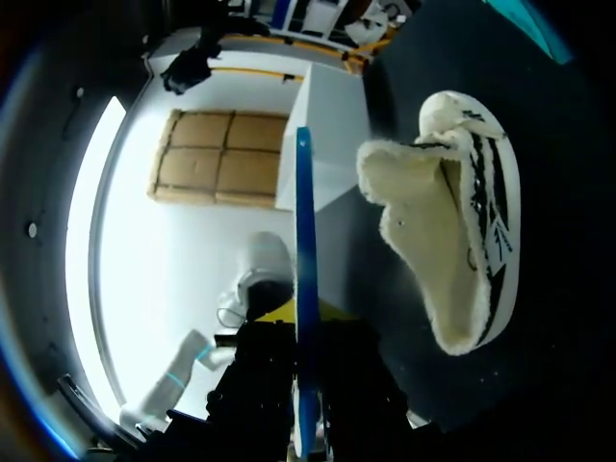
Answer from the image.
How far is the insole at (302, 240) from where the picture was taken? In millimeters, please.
87mm

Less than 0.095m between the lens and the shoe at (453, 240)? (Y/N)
N

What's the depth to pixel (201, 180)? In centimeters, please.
132cm

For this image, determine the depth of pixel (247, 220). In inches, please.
59in

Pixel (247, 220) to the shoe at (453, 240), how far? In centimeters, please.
146cm

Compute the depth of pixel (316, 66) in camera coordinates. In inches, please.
15in

